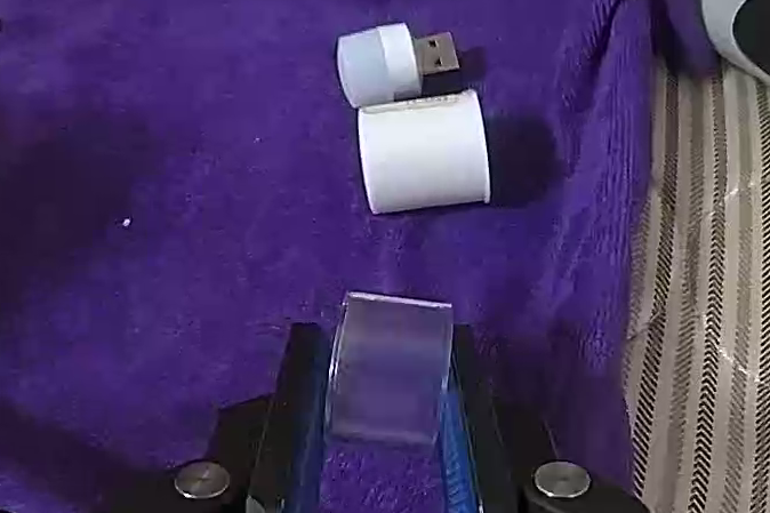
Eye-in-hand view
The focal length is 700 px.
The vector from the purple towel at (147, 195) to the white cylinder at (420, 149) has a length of nine centimetres.
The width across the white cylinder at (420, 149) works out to three centimetres.
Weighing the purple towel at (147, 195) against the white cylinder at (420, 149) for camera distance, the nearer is the white cylinder.
